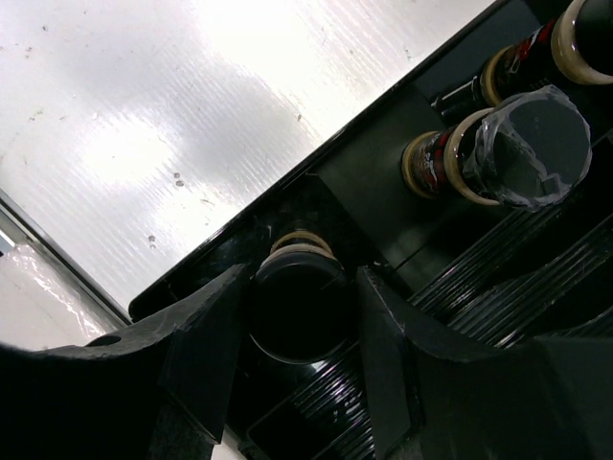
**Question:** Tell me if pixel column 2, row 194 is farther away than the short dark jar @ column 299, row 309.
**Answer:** Yes

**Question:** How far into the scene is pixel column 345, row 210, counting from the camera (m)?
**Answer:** About 0.226 m

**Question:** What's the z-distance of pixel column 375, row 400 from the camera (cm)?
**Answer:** About 9.9 cm

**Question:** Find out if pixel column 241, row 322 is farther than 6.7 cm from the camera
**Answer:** Yes

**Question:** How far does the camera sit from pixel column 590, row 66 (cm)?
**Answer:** About 14.5 cm

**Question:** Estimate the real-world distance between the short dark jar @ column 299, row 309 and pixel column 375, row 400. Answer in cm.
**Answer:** About 4.4 cm

